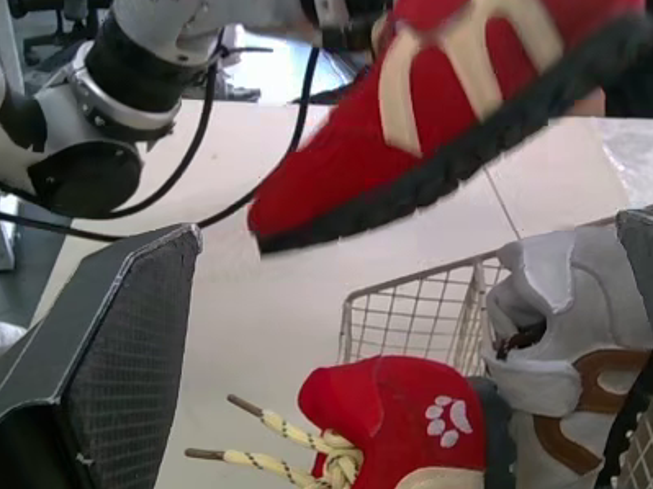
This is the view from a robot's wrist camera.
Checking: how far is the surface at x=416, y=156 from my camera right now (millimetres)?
167 millimetres
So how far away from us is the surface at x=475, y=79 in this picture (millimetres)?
159 millimetres
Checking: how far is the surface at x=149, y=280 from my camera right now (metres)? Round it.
0.08 metres
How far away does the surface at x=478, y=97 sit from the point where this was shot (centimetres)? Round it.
16 centimetres
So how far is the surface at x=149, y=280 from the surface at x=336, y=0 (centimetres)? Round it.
22 centimetres
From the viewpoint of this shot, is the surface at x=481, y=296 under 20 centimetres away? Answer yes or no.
No
